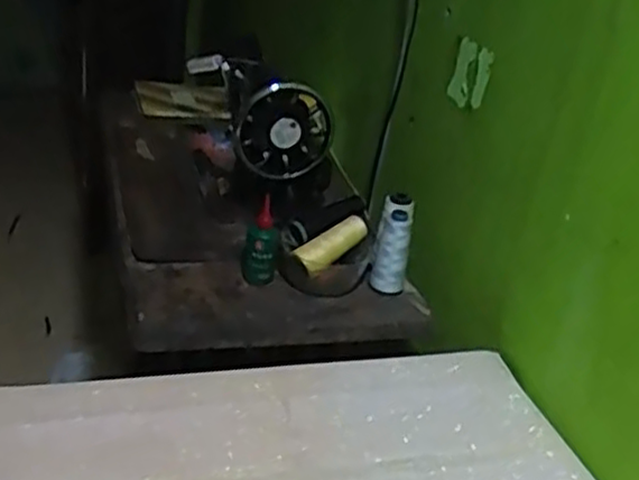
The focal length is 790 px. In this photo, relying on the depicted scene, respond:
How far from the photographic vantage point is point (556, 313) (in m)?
0.840

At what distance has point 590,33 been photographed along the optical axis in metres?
0.776

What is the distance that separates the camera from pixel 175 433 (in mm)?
762

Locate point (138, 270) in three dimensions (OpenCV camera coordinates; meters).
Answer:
(-0.233, 0.040, 1.006)

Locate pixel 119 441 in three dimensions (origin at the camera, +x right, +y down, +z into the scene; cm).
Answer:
(-19.0, 19.1, 74.3)

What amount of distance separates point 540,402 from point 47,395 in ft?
1.690

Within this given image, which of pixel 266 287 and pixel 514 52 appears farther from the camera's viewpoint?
pixel 266 287

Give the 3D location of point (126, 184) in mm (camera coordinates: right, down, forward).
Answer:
(-294, -84, 1188)

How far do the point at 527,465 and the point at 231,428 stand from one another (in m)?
0.295

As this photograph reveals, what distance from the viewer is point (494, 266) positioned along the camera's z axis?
936 mm

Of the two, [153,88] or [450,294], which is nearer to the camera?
[450,294]

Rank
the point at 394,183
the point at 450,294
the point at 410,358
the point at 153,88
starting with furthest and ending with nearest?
the point at 153,88 > the point at 394,183 > the point at 450,294 > the point at 410,358

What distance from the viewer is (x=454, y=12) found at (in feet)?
3.315

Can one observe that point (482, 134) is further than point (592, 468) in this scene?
Yes

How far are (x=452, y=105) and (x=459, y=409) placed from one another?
0.395 metres

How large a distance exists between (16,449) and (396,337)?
1.547 feet

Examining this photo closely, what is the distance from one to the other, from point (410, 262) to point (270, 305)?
196 mm

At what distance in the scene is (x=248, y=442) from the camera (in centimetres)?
76.4

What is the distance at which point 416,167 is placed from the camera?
1077 mm

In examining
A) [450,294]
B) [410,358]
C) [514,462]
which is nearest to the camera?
[514,462]

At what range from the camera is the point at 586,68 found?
78.4 cm

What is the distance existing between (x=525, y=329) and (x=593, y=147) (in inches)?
8.66

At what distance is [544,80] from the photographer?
2.814ft
